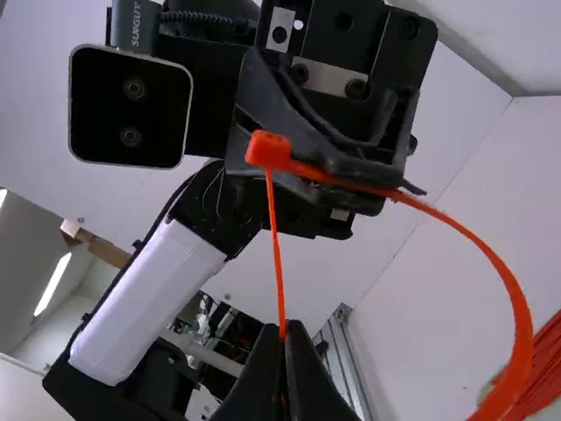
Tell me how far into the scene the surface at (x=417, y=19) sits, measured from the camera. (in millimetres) Depth: 122mm.
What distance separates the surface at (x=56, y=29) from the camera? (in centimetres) Estimated at 67cm.
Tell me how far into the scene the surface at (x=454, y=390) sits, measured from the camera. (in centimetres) Somewhere near 51cm.
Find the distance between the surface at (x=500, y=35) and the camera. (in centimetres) That's 62cm.
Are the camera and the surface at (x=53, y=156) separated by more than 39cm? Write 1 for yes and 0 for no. 1
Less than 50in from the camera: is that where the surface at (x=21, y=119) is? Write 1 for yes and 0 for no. 1
